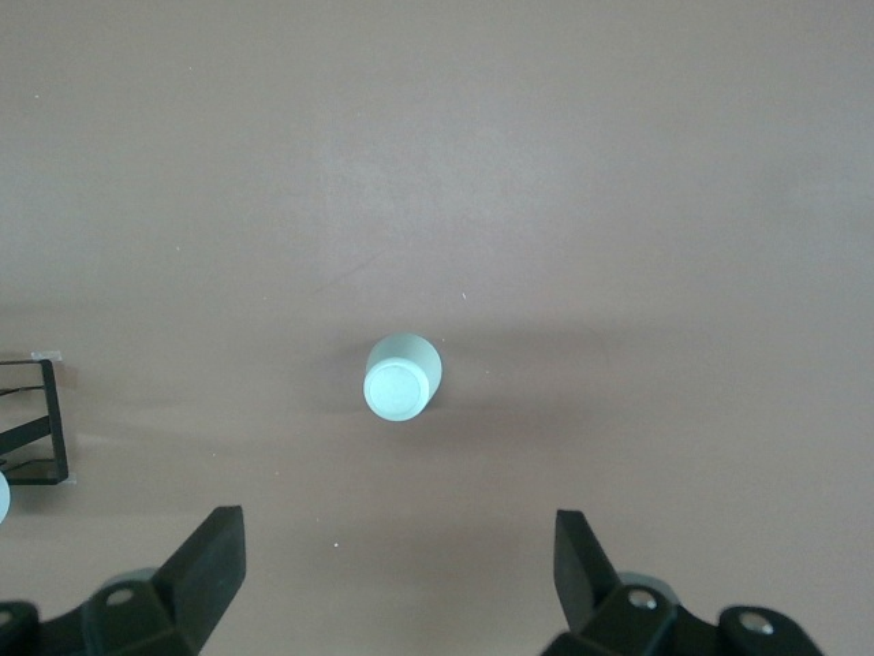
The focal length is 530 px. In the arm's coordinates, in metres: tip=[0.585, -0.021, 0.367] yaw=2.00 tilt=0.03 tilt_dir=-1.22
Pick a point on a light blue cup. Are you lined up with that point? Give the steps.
Light blue cup: at (404, 368)
Where the gripper would land: (435, 349)
Offset right in the image ≈ -0.024 m
Offset up in the image ≈ -0.004 m
Image right, in the arm's axes = (cos(yaw), sin(yaw)) = (cos(2.00), sin(2.00)) = (-0.416, 0.909)
Image up, in the arm's axes = (-sin(yaw), cos(yaw)) = (-0.909, -0.416)
Move = offset right × image right + offset up × image up = -0.024 × (-0.416, 0.909) + (-0.004) × (-0.909, -0.416) = (0.014, -0.020) m
Goal = tip + move = (0.585, -0.021) + (0.014, -0.020) = (0.599, -0.041) m
Distance to move = √(0.014² + (-0.020)²) = 0.024 m
Lined up (within 0.02 m)? 0.024 ≥ 0.02, so no
